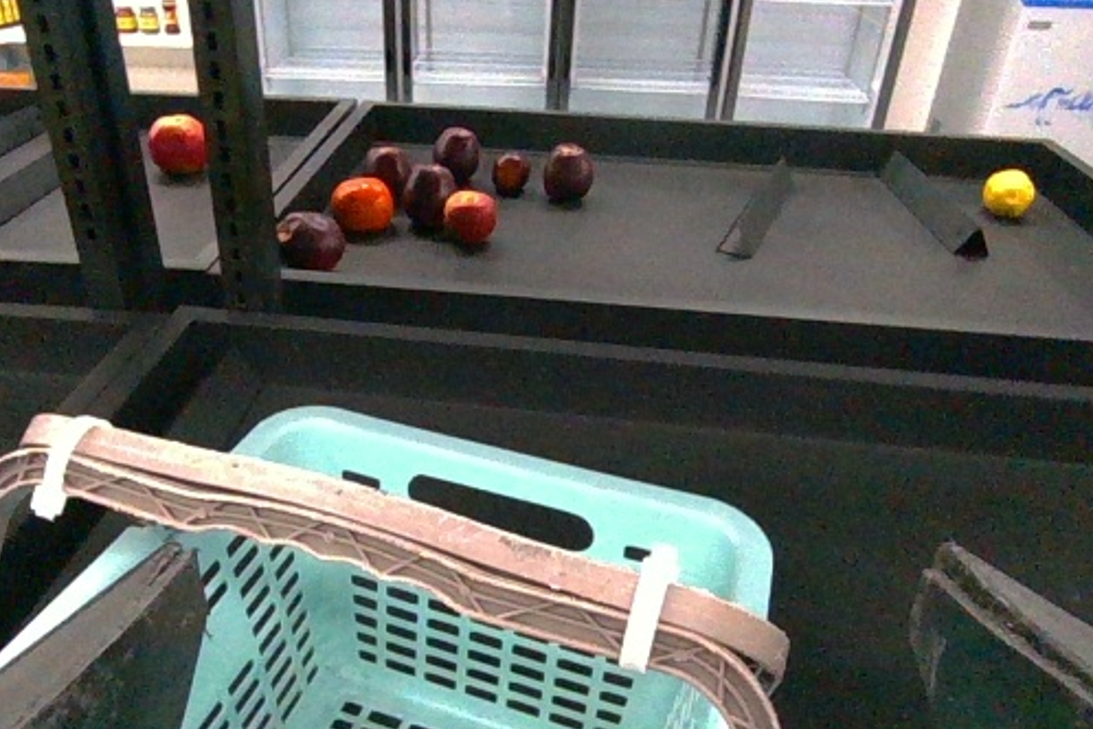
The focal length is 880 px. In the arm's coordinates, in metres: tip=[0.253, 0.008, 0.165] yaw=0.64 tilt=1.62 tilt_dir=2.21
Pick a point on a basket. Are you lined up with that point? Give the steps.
Basket: at (723, 547)
Going straight down, the gripper lands: below the image
Offset right in the image: about 0.120 m
Offset up in the image: about 0.267 m
Image right, in the arm's axes = (cos(yaw), sin(yaw)) = (cos(0.64), sin(0.64)) = (0.802, 0.597)
Image up, in the arm's axes = (-sin(yaw), cos(yaw)) = (-0.597, 0.802)
Move = offset right * image right + offset up * image up = 0.120 * (0.802, 0.597) + 0.267 * (-0.597, 0.802) = (-0.063, 0.286) m
Goal = tip + move = (0.253, 0.008) + (-0.063, 0.286) = (0.190, 0.294) m
Distance to move = sqrt((-0.063)^2 + 0.286^2) = 0.293 m
Lined up (within 0.02 m)? 0.293 >= 0.02, so no
